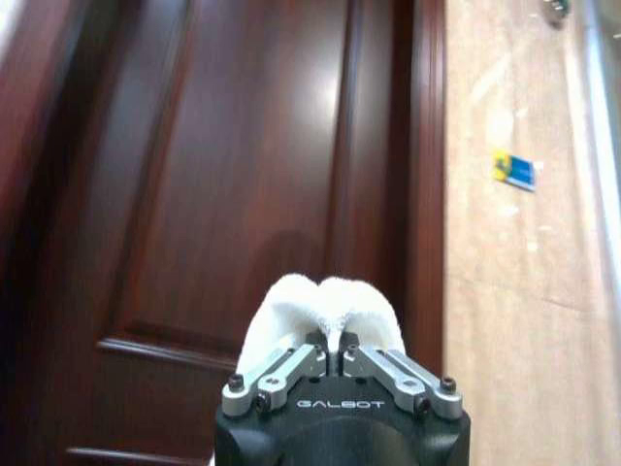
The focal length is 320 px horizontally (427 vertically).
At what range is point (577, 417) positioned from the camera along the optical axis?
2.308 feet

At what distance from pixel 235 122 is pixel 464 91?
1.878 ft

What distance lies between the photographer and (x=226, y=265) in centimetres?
66.0

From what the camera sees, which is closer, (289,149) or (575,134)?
(289,149)

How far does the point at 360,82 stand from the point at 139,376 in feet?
2.34

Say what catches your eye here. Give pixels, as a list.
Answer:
- towel (320, 312)

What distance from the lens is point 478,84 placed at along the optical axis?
819 millimetres

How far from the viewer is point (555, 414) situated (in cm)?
68.9

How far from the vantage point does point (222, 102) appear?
731 mm

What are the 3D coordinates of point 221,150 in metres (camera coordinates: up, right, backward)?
(0.142, -0.211, -0.707)

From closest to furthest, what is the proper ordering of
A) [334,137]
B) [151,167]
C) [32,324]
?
1. [32,324]
2. [151,167]
3. [334,137]

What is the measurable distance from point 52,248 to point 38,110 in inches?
7.16

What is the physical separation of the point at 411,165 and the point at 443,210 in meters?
0.10

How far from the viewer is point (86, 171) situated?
0.62 m

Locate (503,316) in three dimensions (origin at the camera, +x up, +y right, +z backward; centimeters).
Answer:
(-13.5, 41.8, -70.3)

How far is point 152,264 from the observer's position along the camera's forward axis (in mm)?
623

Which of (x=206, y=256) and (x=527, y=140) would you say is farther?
(x=527, y=140)

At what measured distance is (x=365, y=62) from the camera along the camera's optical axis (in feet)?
2.78
